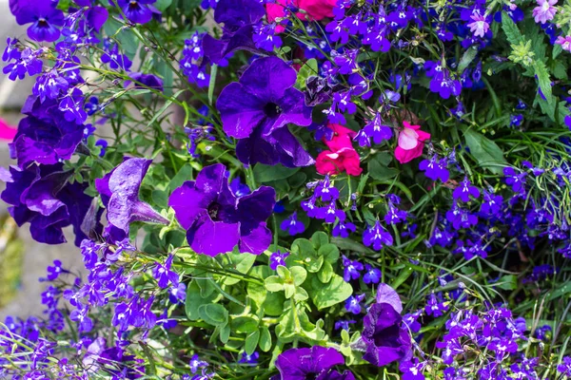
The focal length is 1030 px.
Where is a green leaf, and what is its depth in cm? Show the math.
Location: (272, 172)
Endpoints: (254, 173), (299, 169)
Size in the image = √((299 - 254)² + (173 - 169)²) = 45 px
Real size ≈ 3.2 cm
Depth = focal length · real size / size in the image = 1030 · 3.2 / 45 = 73.2 cm
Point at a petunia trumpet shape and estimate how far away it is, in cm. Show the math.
Location: (265, 114)
Endpoints: (254, 61), (276, 163)
Size in the image = √((276 - 254)² + (163 - 61)²) = 104 px
Real size ≈ 7.0 cm
Depth = focal length · real size / size in the image = 1030 · 7.0 / 104 = 69.3 cm
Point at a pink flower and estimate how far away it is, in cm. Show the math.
Location: (339, 154)
Endpoints: (336, 173), (343, 126)
Size in the image = √((343 - 336)² + (173 - 126)²) = 48 px
Real size ≈ 3.2 cm
Depth = focal length · real size / size in the image = 1030 · 3.2 / 48 = 68.7 cm
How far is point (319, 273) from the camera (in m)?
0.714
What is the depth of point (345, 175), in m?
0.725
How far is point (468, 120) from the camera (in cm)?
73.0
